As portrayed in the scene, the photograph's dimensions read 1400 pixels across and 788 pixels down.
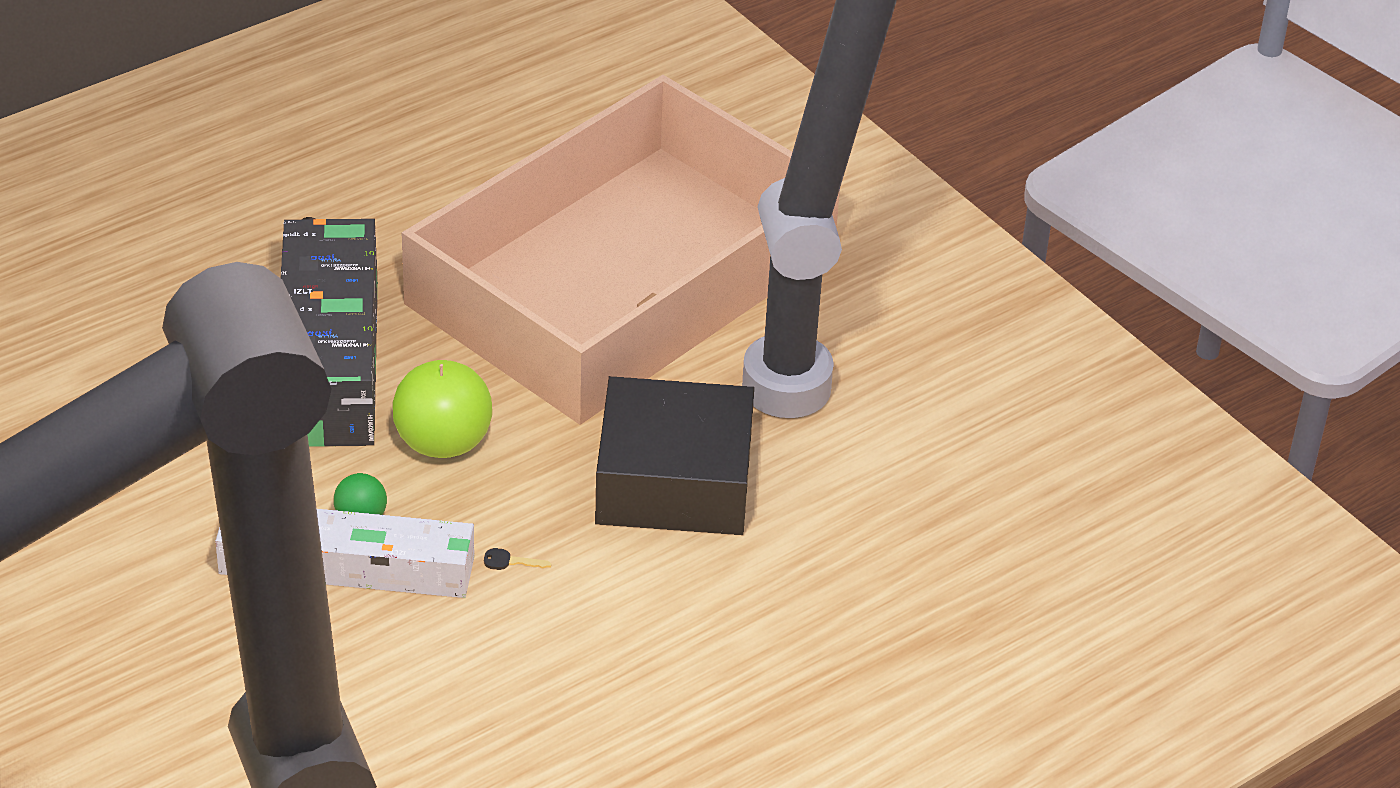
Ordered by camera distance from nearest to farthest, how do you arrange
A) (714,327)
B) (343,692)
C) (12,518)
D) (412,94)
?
(12,518) → (343,692) → (714,327) → (412,94)

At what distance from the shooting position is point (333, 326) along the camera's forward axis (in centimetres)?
230.9

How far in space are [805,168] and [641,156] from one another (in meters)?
0.393

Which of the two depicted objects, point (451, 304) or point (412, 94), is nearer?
point (451, 304)

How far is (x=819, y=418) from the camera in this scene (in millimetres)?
2355

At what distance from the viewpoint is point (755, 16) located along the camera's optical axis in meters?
4.207

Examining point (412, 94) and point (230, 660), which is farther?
point (412, 94)

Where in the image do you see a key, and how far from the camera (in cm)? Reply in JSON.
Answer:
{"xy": [505, 560], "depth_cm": 222.5}

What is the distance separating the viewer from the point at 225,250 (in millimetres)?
2476

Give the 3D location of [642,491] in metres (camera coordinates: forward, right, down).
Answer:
(2.232, -0.043, 0.072)

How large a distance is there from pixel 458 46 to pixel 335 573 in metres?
0.670

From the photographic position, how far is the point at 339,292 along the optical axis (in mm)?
2338

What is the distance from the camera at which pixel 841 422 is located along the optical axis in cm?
235.3

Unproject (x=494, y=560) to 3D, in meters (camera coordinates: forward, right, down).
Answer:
(2.224, -0.152, 0.123)

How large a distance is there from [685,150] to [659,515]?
439 millimetres

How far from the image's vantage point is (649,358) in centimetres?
236.8

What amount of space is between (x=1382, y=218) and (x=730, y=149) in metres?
0.968

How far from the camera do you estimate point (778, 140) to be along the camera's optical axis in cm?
261.3
